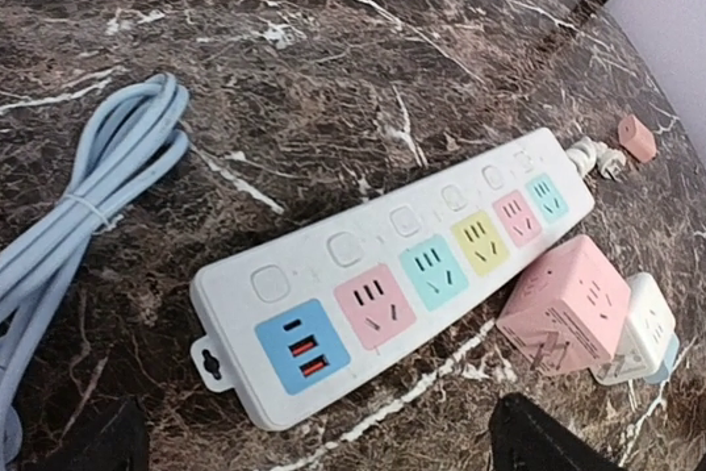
In this photo, of the small pink block at [636, 138] and the white plug at [651, 322], the more distant one is the small pink block.
The width across the white power strip at [306, 313] works out to 76 mm.
The image puts the white power strip at [306, 313] at a depth of 195 mm.
